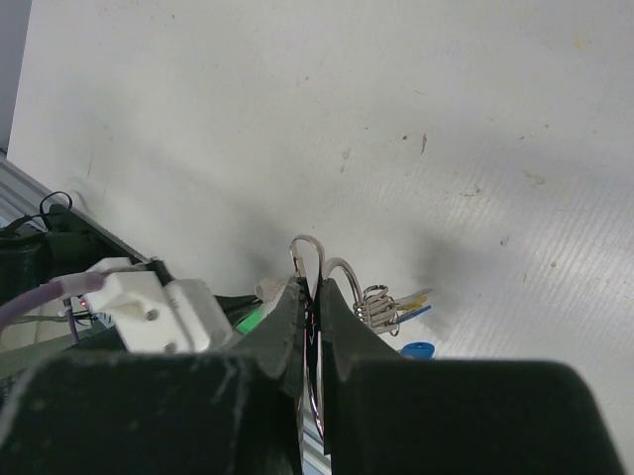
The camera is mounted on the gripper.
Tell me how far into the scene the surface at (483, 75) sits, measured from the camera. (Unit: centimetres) Somewhere near 28 centimetres.
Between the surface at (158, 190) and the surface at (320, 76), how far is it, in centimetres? Best guess: 23 centimetres.
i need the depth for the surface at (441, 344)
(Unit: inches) 12 inches from the camera.
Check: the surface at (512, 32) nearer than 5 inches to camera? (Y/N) N.
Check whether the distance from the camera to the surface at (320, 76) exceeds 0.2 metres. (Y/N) Y.
